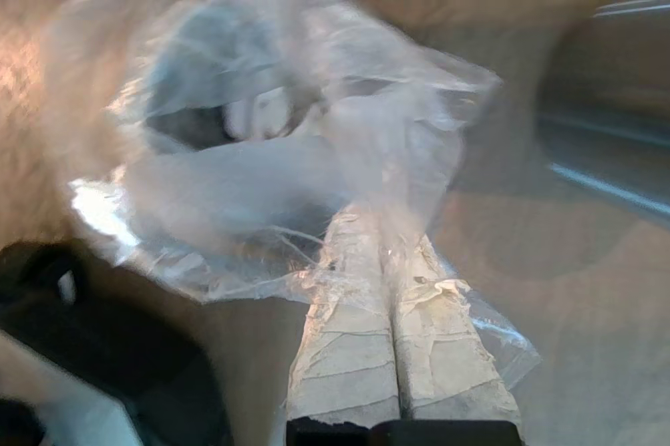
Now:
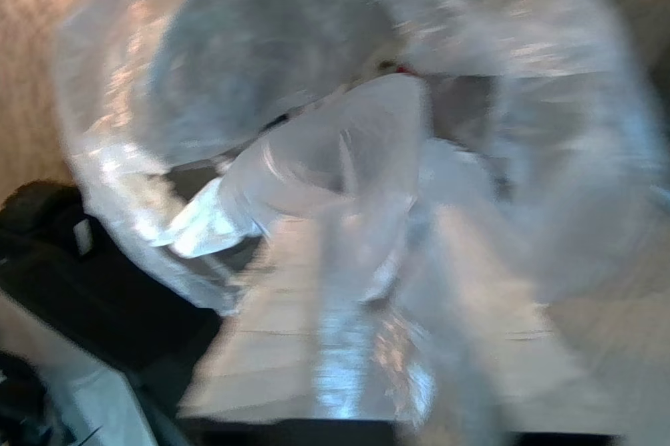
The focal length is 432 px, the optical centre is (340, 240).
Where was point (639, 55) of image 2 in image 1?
[530, 68]
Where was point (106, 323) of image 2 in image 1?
[100, 356]
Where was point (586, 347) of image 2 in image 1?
[544, 325]
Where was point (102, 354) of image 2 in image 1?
[99, 383]
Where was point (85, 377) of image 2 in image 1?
[84, 411]
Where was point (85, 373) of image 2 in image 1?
[85, 406]
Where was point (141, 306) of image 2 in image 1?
[131, 341]
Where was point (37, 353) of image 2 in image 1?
[34, 392]
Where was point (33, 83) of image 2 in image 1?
[13, 153]
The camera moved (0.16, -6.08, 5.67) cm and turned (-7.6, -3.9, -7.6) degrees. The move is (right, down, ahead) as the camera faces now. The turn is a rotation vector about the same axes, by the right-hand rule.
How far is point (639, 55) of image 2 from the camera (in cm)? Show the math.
Same point in image 1: (530, 68)
Lens distortion: small
With the camera's turn undone = (530, 68) rotated by (7.6, 3.9, 7.6) degrees = (607, 22)
Parallax in y = 22 − 55 = -33 px
Pixels from centre = 22 − 240 = -218 px
Depth = (focal length × move down − pixels from centre × move ahead) ÷ parallax = (432 × (-6.08) − (-218) × 5.67) ÷ (-33) = (-2626.56 − (-1236.06)) ÷ (-33) = -1390.5 ÷ (-33) = 42.1 cm
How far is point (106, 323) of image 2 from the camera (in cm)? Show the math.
Same point in image 1: (100, 356)
Lens distortion: small
With the camera's turn undone = (100, 356) rotated by (7.6, 3.9, 7.6) degrees = (133, 265)
Parallax in y = 265 − 323 = -58 px
Pixels from centre = 265 − 240 = 25 px
Depth = (focal length × move down − pixels from centre × move ahead) ÷ parallax = (432 × (-6.08) − 25 × 5.67) ÷ (-58) = (-2626.56 − 141.75) ÷ (-58) = -2768.31 ÷ (-58) = 47.7 cm
